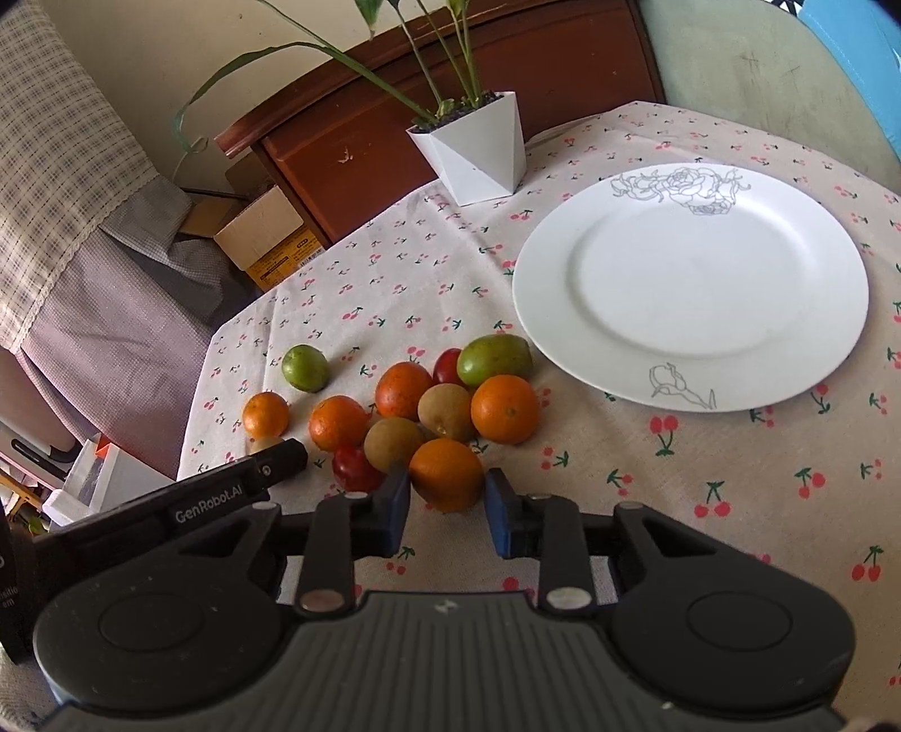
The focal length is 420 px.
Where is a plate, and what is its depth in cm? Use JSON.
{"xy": [677, 285], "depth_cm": 18.9}
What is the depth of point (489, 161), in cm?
31.5
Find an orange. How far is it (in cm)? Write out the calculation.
Location: (505, 407)
Opposite edges: (471, 406), (539, 411)
Size in pixels = √((539 - 471)² + (411 - 406)²) = 68 px
Real size ≈ 2.9 cm
Depth = focal length × real size / size in pixels = 420 × 2.9 / 68 = 17.9 cm
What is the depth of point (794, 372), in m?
0.123
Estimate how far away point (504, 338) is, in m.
0.194
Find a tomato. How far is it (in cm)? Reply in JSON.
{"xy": [352, 468], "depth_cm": 19.4}
